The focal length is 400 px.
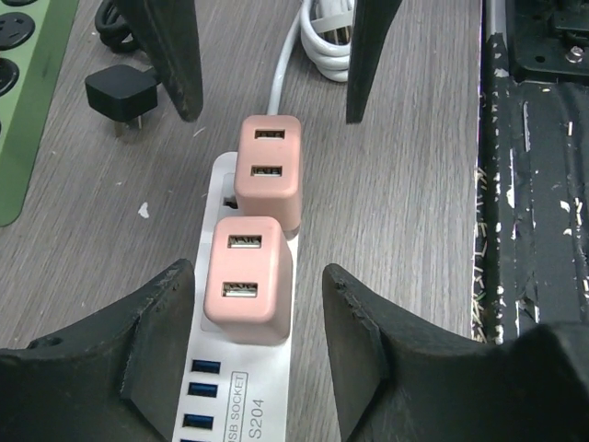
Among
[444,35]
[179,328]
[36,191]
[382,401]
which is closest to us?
[382,401]

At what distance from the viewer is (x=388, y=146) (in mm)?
254

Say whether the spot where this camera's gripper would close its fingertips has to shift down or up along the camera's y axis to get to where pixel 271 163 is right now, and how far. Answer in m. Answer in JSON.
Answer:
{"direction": "up", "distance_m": 0.042}

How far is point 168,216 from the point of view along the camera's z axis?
0.23 m

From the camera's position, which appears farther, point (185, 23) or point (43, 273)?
point (43, 273)

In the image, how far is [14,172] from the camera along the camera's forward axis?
0.751ft

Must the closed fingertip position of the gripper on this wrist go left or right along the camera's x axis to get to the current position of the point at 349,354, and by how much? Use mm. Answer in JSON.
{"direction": "right", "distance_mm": 28}

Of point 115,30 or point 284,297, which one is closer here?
point 284,297

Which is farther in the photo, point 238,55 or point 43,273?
point 238,55

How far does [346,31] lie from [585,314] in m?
0.21

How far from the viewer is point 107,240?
0.23 metres

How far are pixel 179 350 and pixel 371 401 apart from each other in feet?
0.20

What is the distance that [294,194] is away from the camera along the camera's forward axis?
155 mm

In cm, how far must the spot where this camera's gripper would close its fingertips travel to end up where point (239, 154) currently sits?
4.8

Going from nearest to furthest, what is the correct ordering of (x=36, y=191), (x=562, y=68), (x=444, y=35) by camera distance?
1. (x=36, y=191)
2. (x=562, y=68)
3. (x=444, y=35)

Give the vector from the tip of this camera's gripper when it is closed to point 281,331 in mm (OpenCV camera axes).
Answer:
(9, 23, 3)

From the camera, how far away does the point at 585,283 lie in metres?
0.22

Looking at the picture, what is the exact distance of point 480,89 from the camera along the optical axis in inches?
11.09

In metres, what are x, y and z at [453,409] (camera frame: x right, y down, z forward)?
(0.021, 0.025, 0.054)

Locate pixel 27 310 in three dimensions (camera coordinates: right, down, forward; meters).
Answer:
(-0.148, 0.050, 0.207)

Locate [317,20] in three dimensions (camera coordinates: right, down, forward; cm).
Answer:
(1.5, -12.9, 25.7)

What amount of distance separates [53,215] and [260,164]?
0.15 m

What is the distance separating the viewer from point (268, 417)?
159mm

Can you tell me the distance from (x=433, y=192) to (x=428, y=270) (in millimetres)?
48

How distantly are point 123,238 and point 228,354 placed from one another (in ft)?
0.34

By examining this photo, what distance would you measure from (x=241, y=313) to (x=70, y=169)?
18.3 cm

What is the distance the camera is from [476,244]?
0.744ft
